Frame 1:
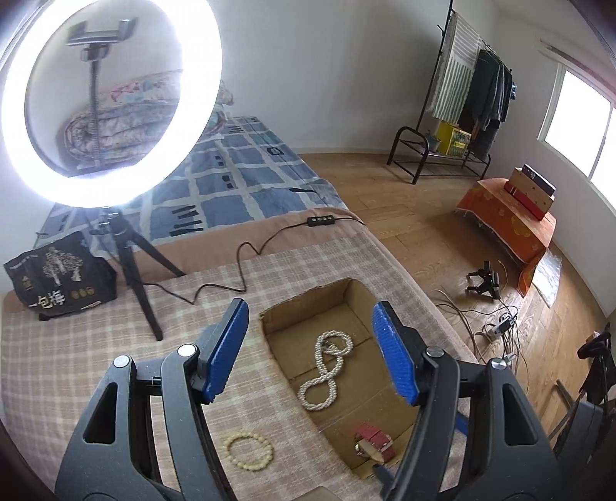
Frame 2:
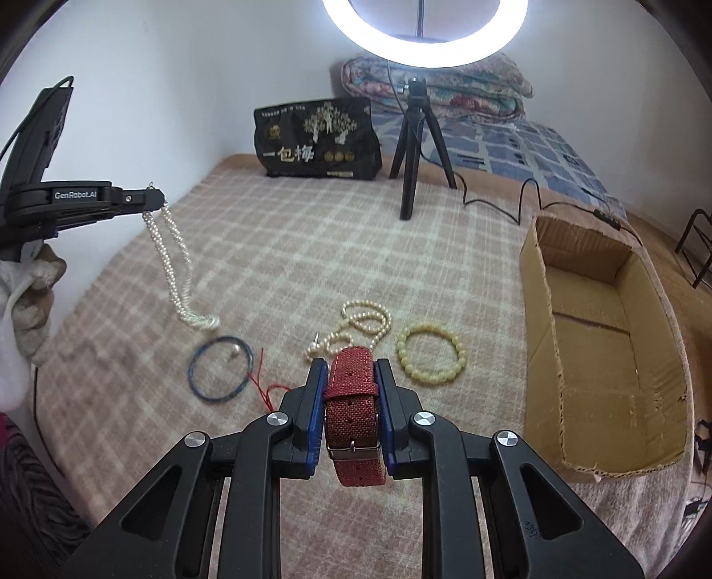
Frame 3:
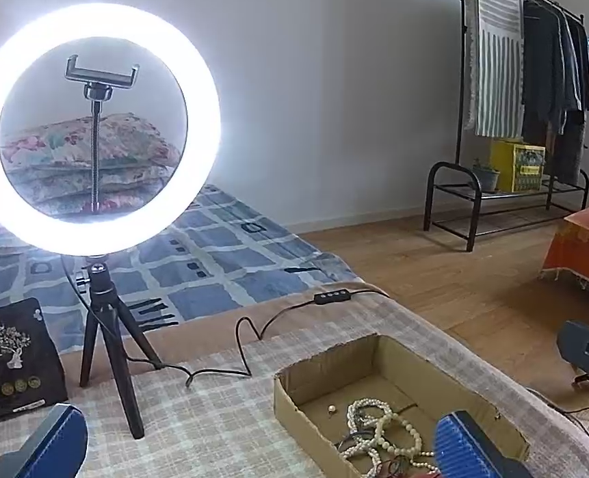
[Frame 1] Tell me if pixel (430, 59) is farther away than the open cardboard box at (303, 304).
yes
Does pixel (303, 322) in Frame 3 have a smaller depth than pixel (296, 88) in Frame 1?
yes
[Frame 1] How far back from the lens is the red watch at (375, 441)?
18.8 cm
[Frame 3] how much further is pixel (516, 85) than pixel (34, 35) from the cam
165.1 cm
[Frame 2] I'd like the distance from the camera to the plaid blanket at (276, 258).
32.1 cm
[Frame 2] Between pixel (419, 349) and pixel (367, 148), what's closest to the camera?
pixel (419, 349)
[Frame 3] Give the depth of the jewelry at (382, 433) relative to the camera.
42.6 cm
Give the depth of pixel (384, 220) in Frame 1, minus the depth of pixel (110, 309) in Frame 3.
76.6 cm
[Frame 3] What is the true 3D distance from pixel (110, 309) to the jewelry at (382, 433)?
33.9 cm
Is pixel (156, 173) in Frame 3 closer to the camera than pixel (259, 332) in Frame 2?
no
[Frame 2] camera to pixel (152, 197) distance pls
17.4 cm
